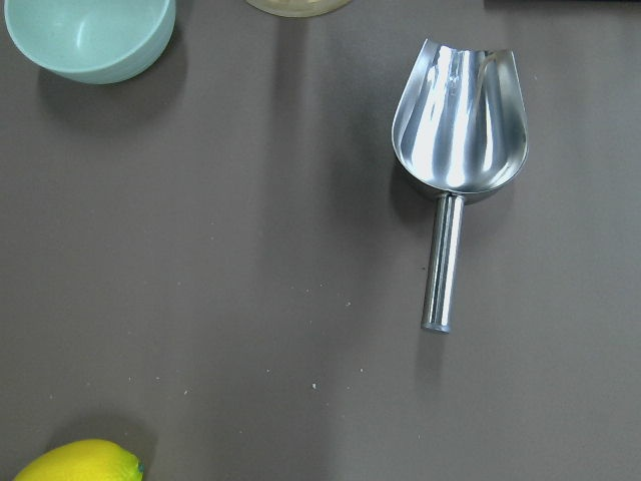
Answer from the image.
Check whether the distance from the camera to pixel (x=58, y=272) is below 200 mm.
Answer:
no
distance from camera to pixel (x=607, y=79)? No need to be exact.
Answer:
376 mm
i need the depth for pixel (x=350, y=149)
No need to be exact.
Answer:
380 mm
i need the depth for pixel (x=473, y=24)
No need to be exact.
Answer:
394 mm
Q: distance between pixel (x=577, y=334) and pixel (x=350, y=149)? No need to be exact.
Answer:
222 mm
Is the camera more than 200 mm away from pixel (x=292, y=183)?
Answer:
yes
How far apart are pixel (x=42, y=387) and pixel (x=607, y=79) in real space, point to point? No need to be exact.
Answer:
513 mm
